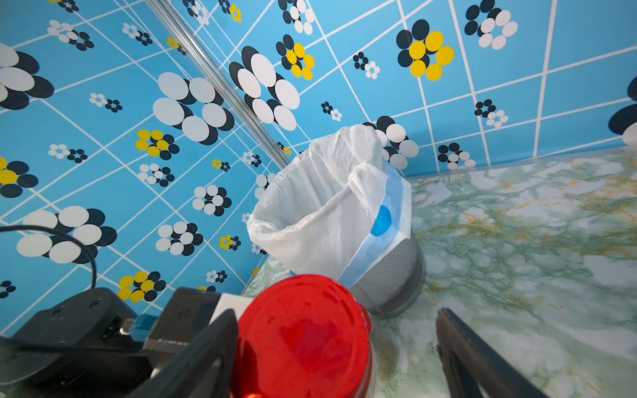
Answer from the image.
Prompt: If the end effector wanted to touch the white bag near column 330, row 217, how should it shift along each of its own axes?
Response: Move the gripper 0.002 metres left, 0.051 metres down and 0.160 metres forward.

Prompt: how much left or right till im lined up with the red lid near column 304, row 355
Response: 0.012 metres left, more or less.

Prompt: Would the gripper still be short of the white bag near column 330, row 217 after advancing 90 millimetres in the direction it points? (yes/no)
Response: yes

